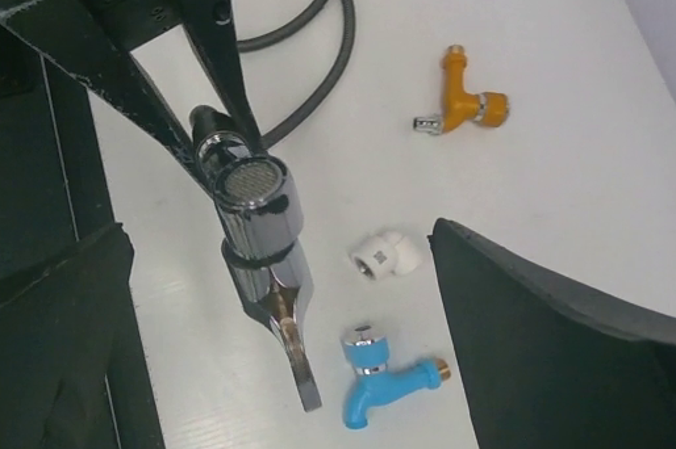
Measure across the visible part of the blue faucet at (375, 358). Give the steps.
Actual span ≈ 7.3 cm
Endpoints: (358, 326), (398, 398)
Span in pixels = √((398 - 358)² + (398 - 326)²) = 82 px
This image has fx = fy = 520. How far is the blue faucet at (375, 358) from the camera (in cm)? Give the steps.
Distance from the camera = focal length × actual span / span in pixels = 520 × 7.3 / 82 = 46.3 cm
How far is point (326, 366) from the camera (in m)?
0.481
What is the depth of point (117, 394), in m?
0.443
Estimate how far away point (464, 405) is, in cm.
49.6
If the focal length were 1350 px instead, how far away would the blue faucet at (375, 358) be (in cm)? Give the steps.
Distance from the camera = focal length × actual span / span in pixels = 1350 × 7.3 / 82 = 120.2 cm
